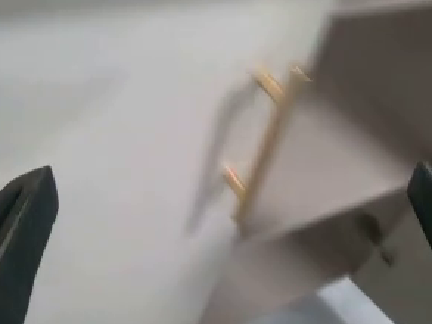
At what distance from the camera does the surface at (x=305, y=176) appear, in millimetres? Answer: 641 mm
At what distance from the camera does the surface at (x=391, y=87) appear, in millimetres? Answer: 772 mm
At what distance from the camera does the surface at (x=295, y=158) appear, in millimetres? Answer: 658 mm
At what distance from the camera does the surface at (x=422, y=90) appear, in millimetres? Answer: 732 mm
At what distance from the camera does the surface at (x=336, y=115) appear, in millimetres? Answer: 750 mm
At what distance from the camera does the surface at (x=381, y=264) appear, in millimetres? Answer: 844 mm
